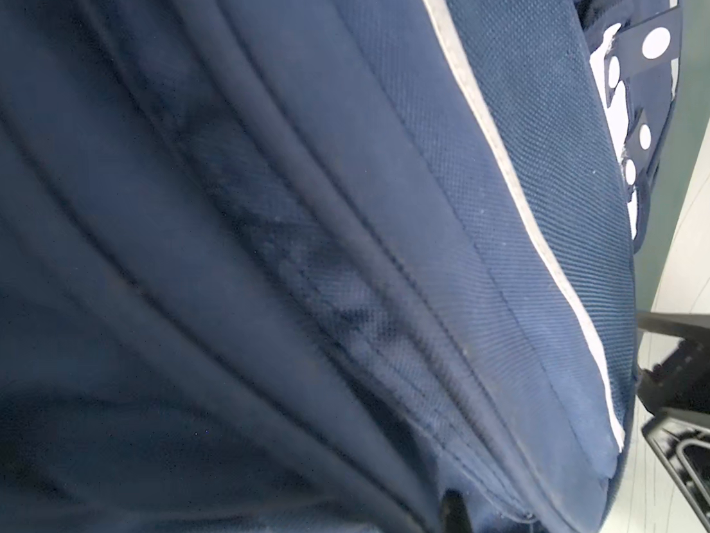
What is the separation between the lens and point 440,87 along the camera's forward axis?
80 mm

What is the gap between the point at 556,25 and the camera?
0.364ft

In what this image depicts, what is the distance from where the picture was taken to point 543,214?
0.381 feet

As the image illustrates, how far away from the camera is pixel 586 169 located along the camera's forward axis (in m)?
0.124

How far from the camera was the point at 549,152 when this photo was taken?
114mm

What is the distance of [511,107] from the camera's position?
0.103 metres

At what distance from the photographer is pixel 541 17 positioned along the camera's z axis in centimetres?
10.7

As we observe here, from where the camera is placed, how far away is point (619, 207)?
13.8 cm

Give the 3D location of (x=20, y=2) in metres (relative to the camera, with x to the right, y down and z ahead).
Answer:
(-0.045, -0.034, 0.069)

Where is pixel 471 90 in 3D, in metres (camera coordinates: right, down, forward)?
(0.024, -0.033, 0.084)

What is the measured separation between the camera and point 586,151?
123 mm

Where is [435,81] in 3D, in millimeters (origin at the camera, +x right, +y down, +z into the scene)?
(15, -32, 79)
